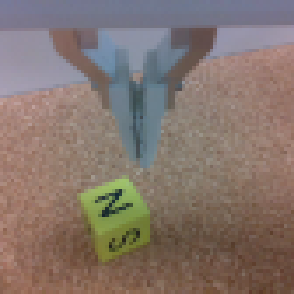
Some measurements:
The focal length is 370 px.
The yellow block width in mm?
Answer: That'd be about 34 millimetres.
